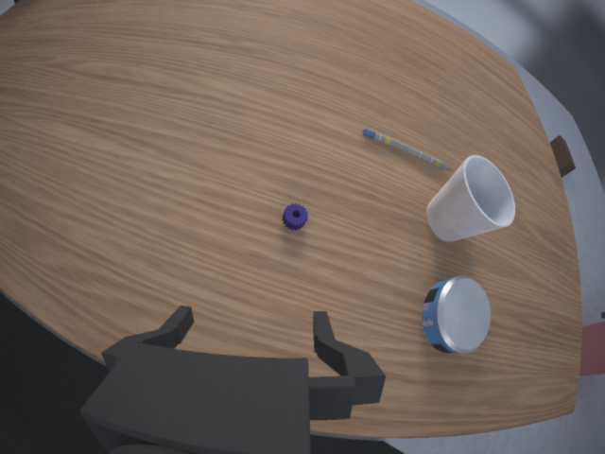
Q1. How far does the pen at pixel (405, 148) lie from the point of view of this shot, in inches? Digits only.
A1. 13.4

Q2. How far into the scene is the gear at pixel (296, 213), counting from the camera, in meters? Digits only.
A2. 0.271

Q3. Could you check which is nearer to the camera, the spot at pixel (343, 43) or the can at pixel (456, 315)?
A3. can at pixel (456, 315)

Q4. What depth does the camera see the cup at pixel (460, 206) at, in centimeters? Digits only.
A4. 25.1

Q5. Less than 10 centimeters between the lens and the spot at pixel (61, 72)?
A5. nope

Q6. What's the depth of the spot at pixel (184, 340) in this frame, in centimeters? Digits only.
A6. 21.2

